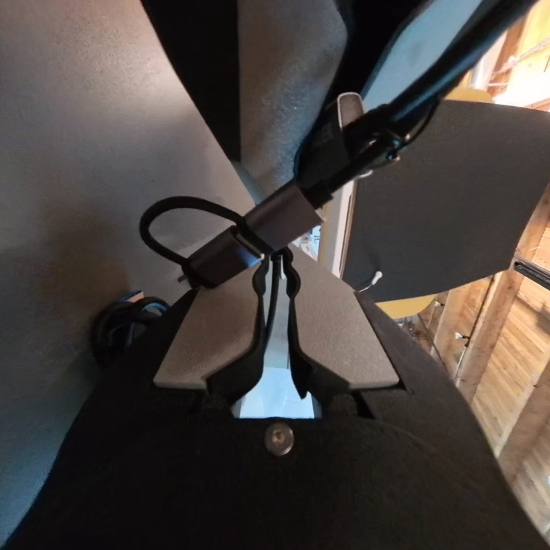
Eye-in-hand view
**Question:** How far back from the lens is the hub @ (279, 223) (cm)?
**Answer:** 7.3 centimetres

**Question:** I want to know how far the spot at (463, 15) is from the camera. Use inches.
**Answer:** 2.3 inches

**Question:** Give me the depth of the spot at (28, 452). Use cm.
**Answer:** 8.5 centimetres

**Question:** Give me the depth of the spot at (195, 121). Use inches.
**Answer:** 5.7 inches

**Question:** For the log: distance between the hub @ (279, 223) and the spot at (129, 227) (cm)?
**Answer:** 7.7 centimetres

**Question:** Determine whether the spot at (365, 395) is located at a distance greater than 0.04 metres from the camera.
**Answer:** Yes

